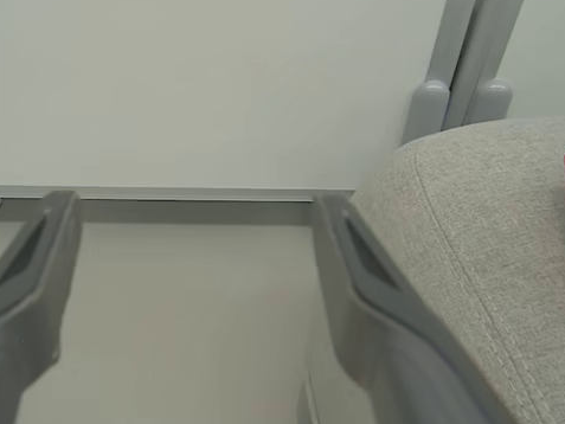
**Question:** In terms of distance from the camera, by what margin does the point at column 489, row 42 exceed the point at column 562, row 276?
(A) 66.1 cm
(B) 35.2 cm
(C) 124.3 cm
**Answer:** B

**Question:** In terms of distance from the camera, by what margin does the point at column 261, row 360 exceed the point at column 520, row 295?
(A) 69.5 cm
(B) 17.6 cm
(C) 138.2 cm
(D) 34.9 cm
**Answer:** D

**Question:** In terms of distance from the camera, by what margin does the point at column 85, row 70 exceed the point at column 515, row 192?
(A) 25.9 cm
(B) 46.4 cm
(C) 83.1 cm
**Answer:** A

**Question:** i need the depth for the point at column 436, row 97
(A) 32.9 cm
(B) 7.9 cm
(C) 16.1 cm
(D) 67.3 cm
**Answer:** D

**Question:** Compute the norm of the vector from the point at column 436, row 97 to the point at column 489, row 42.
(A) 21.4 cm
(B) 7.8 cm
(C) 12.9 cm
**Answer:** B

